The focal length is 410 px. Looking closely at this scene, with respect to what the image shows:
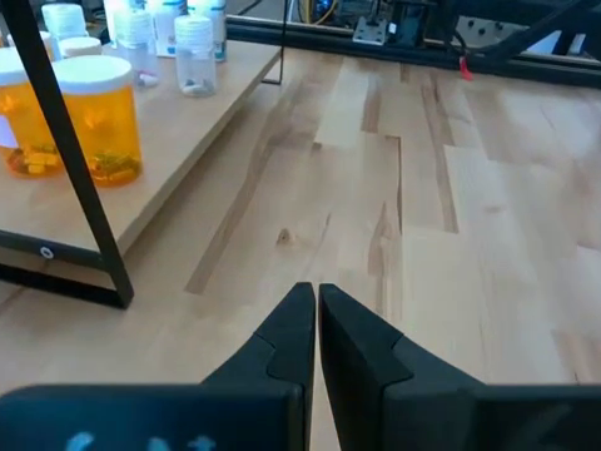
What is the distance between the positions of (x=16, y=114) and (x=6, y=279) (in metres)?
0.093

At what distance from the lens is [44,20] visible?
0.330 m

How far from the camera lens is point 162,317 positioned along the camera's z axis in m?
0.191

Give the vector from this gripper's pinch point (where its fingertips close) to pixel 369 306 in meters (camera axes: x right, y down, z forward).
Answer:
(0.030, 0.021, 0.098)

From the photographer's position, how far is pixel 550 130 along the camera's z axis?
1.202 feet

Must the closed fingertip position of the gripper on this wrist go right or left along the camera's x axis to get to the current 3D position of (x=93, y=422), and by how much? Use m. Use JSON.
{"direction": "left", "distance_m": 0.023}

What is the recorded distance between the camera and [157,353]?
176 mm

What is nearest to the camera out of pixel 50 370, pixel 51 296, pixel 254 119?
pixel 50 370

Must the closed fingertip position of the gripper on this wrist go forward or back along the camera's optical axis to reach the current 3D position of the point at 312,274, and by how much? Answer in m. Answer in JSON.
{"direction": "forward", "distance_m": 0.110}

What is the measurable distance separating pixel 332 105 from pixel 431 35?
344 millimetres

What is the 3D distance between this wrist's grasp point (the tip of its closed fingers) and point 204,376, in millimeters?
90

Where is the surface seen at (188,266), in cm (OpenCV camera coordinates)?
(-6.1, 2.2, 21.6)

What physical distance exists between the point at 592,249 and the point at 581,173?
0.298ft

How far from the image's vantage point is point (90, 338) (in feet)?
0.579

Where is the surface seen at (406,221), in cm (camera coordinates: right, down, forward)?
(6.6, -0.3, 25.9)

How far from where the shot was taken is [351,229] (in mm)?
248

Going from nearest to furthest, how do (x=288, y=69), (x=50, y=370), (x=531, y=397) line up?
1. (x=531, y=397)
2. (x=50, y=370)
3. (x=288, y=69)

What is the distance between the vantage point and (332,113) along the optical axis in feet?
1.168

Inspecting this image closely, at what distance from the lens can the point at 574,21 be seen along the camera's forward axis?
0.616m

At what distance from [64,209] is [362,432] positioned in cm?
21.0

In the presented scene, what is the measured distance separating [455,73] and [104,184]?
410 mm

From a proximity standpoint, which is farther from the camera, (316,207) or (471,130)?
(471,130)

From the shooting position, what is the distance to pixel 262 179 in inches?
10.89

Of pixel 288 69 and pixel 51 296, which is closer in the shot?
pixel 51 296

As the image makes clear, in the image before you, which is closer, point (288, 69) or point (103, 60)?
point (103, 60)

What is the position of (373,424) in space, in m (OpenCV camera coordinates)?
(0.011, 0.030, 0.061)

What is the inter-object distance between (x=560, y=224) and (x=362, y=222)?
13.1 cm
